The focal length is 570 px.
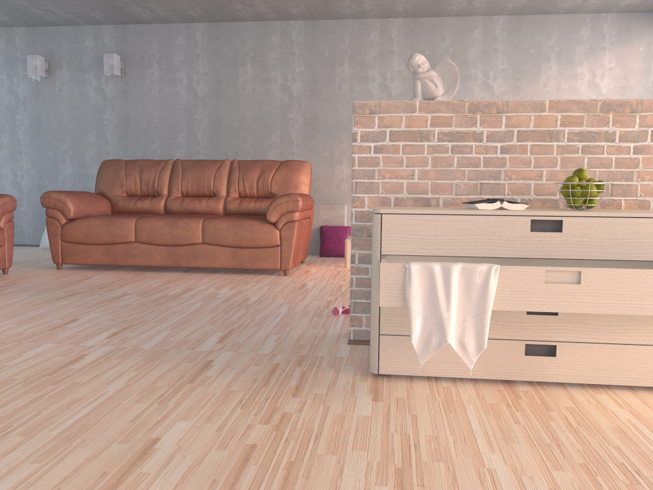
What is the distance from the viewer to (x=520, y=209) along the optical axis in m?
2.05

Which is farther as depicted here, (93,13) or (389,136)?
(93,13)

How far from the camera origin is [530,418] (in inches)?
66.8

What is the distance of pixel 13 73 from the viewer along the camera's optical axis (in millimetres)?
6400

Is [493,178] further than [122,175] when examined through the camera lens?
No

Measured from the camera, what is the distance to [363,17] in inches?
231

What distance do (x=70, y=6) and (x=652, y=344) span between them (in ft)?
19.1

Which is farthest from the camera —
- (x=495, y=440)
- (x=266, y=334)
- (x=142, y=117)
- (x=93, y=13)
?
(x=142, y=117)

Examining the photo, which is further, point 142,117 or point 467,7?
point 142,117

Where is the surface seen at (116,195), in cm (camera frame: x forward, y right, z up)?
(528, -196, 46)

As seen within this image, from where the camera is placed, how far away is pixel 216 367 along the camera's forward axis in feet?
7.08

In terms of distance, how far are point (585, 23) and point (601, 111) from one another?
13.2 ft

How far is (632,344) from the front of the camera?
1935 millimetres

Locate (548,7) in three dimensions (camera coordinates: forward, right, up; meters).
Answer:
(5.48, 2.15, 2.30)

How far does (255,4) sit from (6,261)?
3236 mm

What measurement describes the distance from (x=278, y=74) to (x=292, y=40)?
1.24ft

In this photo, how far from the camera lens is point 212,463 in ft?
4.58

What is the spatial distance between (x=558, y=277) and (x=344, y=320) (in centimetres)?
140

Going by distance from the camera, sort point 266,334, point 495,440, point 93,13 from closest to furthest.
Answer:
1. point 495,440
2. point 266,334
3. point 93,13

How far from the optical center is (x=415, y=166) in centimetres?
240

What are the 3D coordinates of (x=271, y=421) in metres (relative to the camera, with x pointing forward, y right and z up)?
(1.66, -0.16, -0.52)

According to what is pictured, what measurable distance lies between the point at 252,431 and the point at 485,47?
17.2 feet

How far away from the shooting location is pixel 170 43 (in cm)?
617
